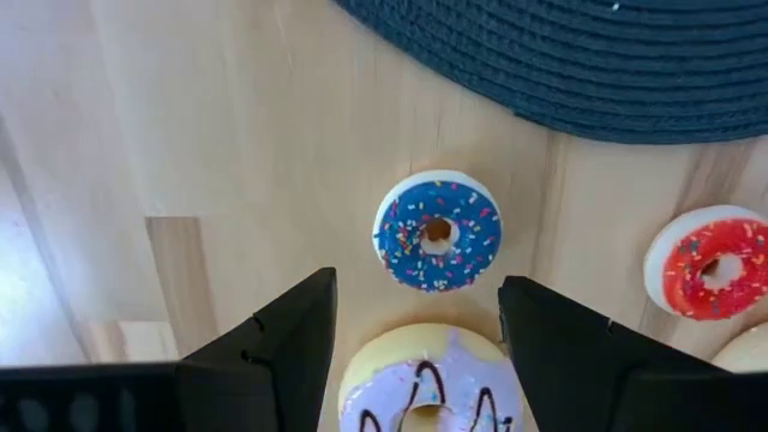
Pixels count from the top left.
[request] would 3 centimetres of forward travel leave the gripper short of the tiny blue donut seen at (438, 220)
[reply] yes
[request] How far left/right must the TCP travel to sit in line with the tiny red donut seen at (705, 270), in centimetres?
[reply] right 11.9 centimetres
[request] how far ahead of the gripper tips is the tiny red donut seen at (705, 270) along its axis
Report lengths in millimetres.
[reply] 44 millimetres
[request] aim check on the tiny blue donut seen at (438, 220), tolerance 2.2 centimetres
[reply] yes
